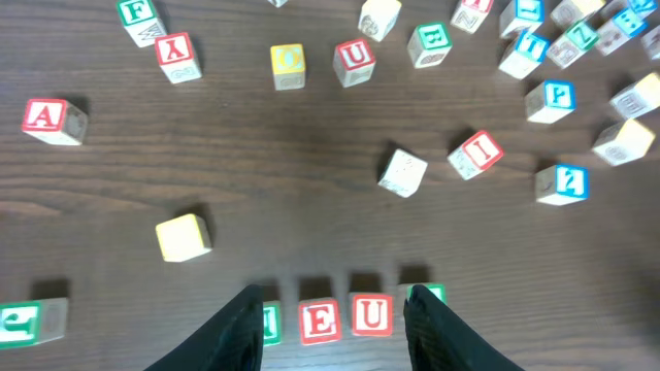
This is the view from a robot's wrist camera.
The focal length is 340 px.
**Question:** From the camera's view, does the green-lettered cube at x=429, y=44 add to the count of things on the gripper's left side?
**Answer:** No.

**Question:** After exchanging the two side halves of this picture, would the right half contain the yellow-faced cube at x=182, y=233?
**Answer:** Yes.

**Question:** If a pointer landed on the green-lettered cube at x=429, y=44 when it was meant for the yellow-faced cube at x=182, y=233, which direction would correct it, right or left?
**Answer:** Left.

